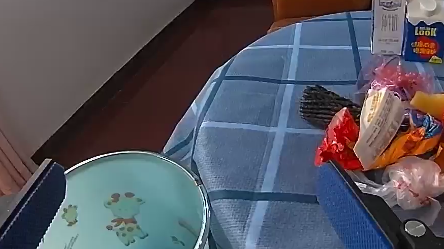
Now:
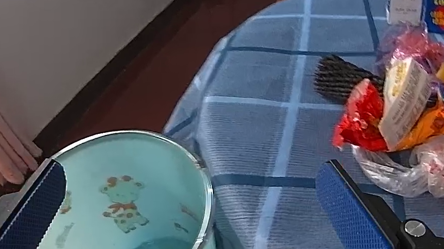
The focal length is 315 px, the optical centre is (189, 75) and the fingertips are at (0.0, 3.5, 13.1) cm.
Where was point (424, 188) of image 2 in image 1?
[394, 201]
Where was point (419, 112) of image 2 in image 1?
[392, 135]
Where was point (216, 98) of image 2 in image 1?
[211, 123]
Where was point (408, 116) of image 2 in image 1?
[381, 139]
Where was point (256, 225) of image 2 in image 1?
[246, 232]
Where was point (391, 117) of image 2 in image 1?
[365, 140]
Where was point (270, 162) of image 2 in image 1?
[258, 179]
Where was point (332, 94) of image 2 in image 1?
[316, 120]
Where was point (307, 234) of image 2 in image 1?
[290, 240]
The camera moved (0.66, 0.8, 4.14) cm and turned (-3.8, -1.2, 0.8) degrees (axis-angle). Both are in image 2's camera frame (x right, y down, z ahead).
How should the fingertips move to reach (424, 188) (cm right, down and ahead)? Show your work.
In image 1: (394, 201)
Lens distortion: too large to triangulate
Estimated depth ≈ 17.4 cm
Right of the camera ≈ 17.5 cm
Down from the camera ≈ 8.4 cm
Offset = (right, down, depth) - fingertips = (17.5, 8.4, 17.4) - (0.0, 3.5, 13.1) = (17.5, 4.9, 4.3) cm
Would the fingertips close on that exact spot? no
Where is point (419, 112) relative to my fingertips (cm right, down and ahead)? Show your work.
In image 1: (392, 135)
Lens distortion: too large to triangulate
Estimated depth ≈ 21.8 cm
Right of the camera ≈ 20.0 cm
Down from the camera ≈ 3.2 cm
Offset = (right, down, depth) - fingertips = (20.0, 3.2, 21.8) - (0.0, 3.5, 13.1) = (20.0, -0.3, 8.7) cm
Would the fingertips close on that exact spot? no
